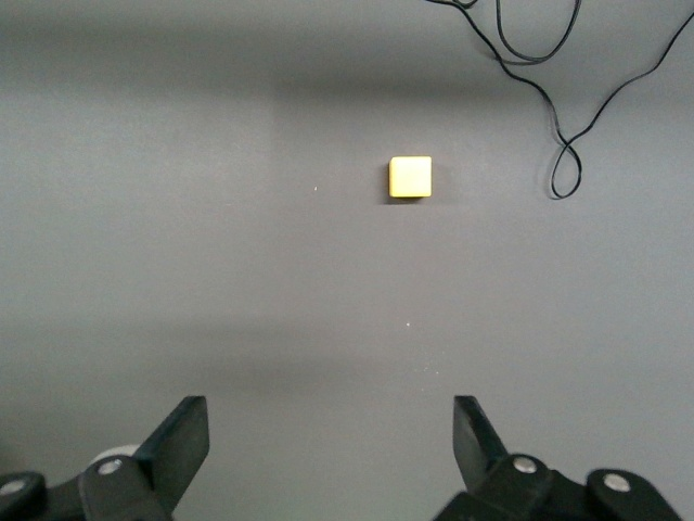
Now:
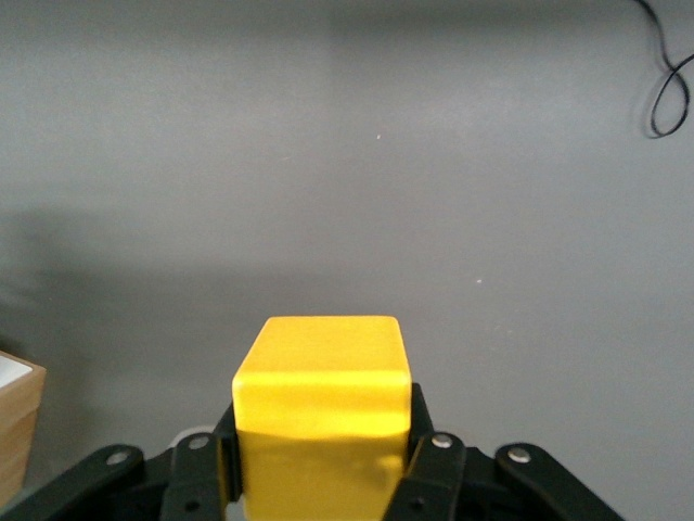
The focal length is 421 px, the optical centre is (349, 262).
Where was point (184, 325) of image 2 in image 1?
[120, 364]
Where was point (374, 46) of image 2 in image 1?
[313, 108]
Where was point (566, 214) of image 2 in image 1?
[485, 263]
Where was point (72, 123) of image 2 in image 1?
[20, 162]
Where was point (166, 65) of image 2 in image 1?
[119, 114]
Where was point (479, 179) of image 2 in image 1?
[407, 230]
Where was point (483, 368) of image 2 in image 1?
[413, 408]
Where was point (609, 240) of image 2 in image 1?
[523, 288]
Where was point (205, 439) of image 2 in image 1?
on the gripper
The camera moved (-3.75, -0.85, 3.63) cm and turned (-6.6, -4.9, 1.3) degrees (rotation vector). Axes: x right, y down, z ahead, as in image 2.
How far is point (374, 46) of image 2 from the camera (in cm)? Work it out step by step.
Same point in image 1: (313, 108)
Lens distortion: small
Corrected for the turn = (313, 108) rotated by (6.6, 4.9, -1.3) degrees = (344, 52)
Disparity in x = 344 - 374 = -30 px
Pixels from centre = 344 - 349 = -5 px
Depth = (focal length * move right - pixels from centre * move ahead) / disparity = (421 * (-3.75) - (-5) * 3.63) / (-30) = (-1578.75 - (-18.15)) / (-30) = -1560.6 / (-30) = 52.0 cm
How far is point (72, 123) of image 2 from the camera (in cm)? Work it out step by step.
Same point in image 1: (20, 162)
Lens distortion: small
Corrected for the turn = (20, 162) rotated by (6.6, 4.9, -1.3) degrees = (63, 124)
Disparity in x = 63 - 72 = -9 px, too small to triangulate
Depth ≈ 58.0 cm
